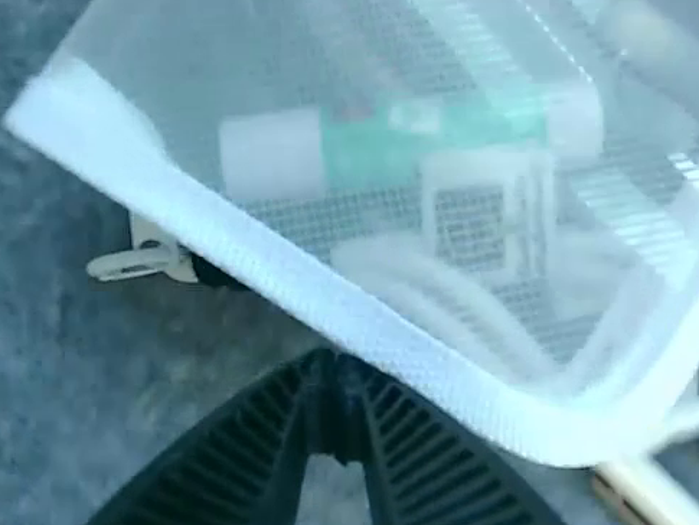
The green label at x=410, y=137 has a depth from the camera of 15.0 cm.
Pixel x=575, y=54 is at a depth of 15.1 cm.
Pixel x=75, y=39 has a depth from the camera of 15.2 cm.
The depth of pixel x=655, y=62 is 15.2 cm.
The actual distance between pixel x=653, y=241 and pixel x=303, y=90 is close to 8.7 cm.
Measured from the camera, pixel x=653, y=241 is 14.3 cm away.
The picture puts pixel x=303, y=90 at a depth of 15.1 cm.
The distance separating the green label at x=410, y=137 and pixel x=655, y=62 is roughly 6.2 cm.
